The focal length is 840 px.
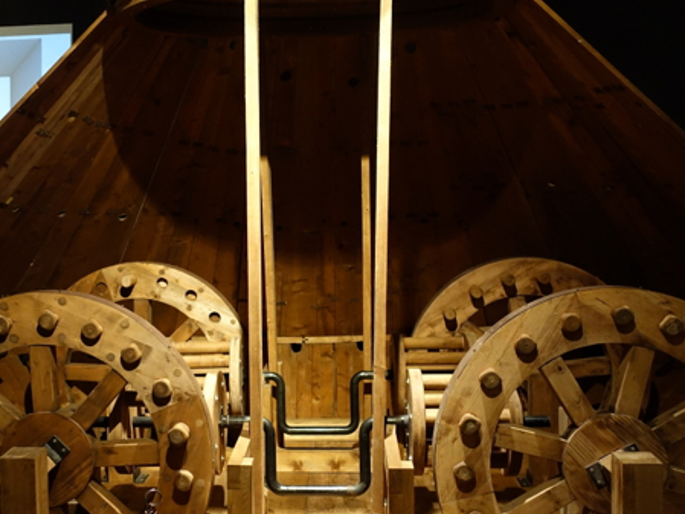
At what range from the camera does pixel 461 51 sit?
3.80m

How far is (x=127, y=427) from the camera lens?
3.51 metres

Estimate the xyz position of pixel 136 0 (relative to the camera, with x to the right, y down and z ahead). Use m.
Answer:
(-0.72, -0.89, 2.85)

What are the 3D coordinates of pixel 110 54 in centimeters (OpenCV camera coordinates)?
(-94, -82, 332)

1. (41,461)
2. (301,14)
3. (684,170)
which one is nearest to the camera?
(41,461)

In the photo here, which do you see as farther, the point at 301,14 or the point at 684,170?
the point at 301,14

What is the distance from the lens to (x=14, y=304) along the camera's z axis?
268 centimetres

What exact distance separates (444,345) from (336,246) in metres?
0.97

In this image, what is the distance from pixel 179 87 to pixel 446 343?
1.73 m

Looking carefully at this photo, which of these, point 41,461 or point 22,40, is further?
point 22,40

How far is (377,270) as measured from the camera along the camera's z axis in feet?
9.14

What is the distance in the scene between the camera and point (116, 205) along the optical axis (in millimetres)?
4044

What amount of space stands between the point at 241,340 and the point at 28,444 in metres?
1.39

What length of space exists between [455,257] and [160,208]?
155cm

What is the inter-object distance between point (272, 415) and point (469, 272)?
3.62ft

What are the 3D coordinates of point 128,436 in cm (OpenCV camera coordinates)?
(-92, 77, 355)

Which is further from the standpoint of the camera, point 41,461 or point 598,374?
point 598,374

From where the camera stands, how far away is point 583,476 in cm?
262

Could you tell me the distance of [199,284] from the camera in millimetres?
3894

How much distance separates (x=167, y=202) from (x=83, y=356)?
34.5 inches

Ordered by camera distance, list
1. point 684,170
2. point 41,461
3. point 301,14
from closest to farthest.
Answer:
point 41,461 < point 684,170 < point 301,14

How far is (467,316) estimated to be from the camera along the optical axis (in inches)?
152

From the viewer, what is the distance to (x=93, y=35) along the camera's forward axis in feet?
9.77
